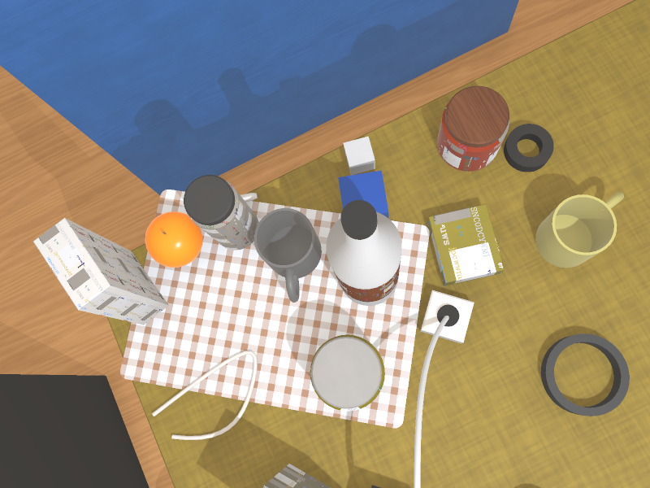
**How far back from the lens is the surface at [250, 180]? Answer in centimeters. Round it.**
From where the picture was taken, the surface at [250, 180] is about 163 cm away.

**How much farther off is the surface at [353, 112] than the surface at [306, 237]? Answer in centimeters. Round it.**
The surface at [353, 112] sits deeper in the scene than the surface at [306, 237], by 82 cm.

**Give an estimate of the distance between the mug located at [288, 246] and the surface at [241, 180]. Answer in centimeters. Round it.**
The Euclidean distance from the mug located at [288, 246] to the surface at [241, 180] measures 85 cm.

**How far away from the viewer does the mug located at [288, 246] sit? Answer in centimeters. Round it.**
From where the picture was taken, the mug located at [288, 246] is about 82 cm away.

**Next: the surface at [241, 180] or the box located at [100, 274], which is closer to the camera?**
Comparing the surface at [241, 180] with the box located at [100, 274], the nearer to the camera is the box located at [100, 274].

